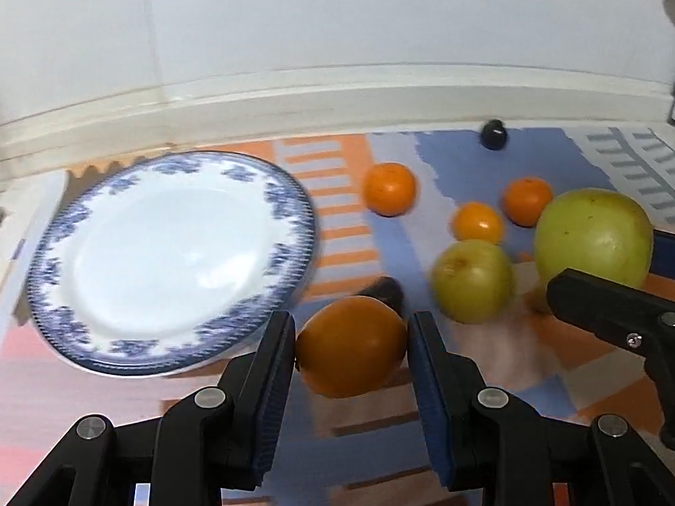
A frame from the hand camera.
Side to side, the width of the orange near (353, 344) is about 1.3 in.
Of the orange near (353, 344) and the apple near (471, 278), the camera is closer to the orange.
